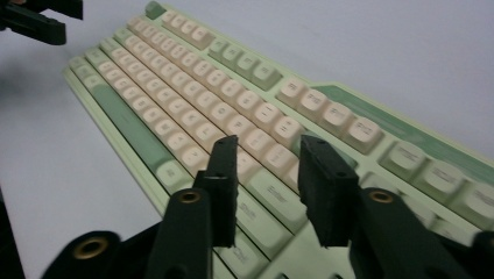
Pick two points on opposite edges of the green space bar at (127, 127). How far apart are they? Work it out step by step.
Physical size ≈ 1.8 cm
Edges: (121, 133), (139, 118)
Size in the image = √((139 − 121)² + (133 − 118)²) = 23 px
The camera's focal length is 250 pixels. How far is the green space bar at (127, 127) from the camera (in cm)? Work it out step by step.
Depth = focal length × physical size / size in the image = 250 × 1.8 / 23 = 19.6 cm
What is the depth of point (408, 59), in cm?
22.9
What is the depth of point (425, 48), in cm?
23.4
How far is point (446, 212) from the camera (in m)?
0.128
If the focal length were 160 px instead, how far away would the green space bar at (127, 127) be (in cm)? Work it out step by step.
Depth = focal length × physical size / size in the image = 160 × 1.8 / 23 = 12.5 cm
